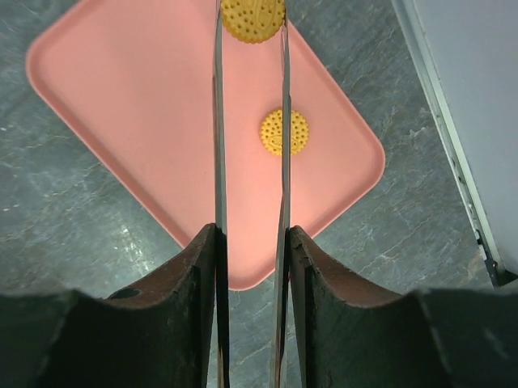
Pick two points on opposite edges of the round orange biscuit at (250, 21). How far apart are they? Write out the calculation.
True size ≈ 4.1 cm
Edges: (222, 21), (282, 21)
Size in pixels = 282 − 222 = 60 px
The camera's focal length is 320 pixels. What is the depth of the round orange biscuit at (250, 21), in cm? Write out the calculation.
Distance = focal length × true size ÷ size in pixels = 320 × 4.1 ÷ 60 = 21.9 cm
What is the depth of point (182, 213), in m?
0.322
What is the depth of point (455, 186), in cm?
34.8
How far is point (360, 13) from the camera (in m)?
0.315
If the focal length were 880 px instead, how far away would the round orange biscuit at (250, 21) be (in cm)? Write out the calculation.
Distance = focal length × true size ÷ size in pixels = 880 × 4.1 ÷ 60 = 60.1 cm
